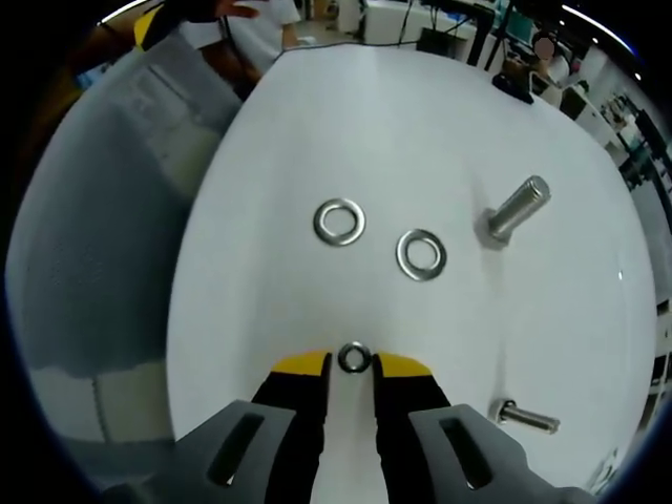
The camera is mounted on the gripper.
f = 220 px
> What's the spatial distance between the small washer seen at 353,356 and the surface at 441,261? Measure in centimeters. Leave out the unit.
8.3
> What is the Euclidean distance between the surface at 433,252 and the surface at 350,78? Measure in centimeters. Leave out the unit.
25.7
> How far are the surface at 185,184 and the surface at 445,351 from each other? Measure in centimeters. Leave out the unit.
25.3
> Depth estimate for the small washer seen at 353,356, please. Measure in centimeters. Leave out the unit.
12.1
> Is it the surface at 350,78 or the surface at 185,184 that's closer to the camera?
surface at 185,184
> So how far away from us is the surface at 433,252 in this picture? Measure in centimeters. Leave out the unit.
14.3
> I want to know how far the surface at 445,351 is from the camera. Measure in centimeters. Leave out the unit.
12.0
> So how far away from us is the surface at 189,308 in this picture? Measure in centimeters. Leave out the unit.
12.9
